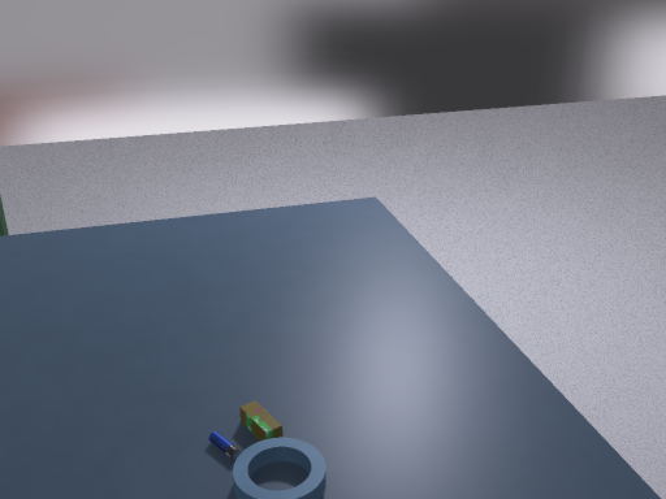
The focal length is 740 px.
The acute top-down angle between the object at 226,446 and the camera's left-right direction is 46 degrees.
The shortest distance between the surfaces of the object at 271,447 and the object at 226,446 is 0.015 meters.
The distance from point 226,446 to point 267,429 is 0.054 meters.
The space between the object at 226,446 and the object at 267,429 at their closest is 0.034 meters.
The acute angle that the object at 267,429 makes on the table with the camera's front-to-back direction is 36 degrees.
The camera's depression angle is 25 degrees.
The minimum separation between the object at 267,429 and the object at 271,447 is 0.012 meters.
